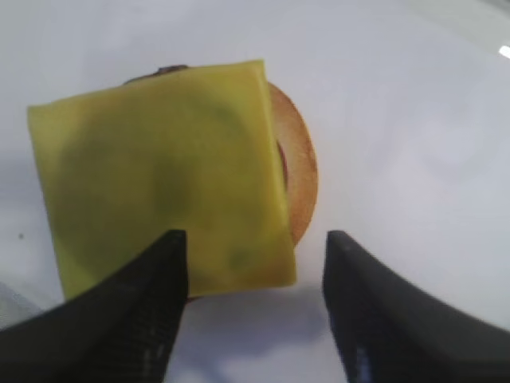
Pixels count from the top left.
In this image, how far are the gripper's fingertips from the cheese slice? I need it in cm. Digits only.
5.5

